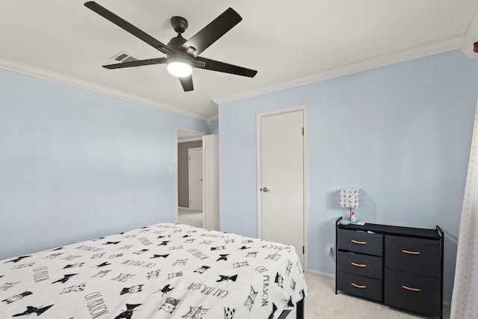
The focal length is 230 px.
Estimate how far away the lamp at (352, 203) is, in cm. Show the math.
Endpoints: (350, 188), (350, 222)
Physical span ≈ 36.2 cm
Apparent span = 222 - 188 = 34 px
Distance from the camera = focal length × physical span / apparent span = 230 × 36.2 / 34 = 244.9 cm
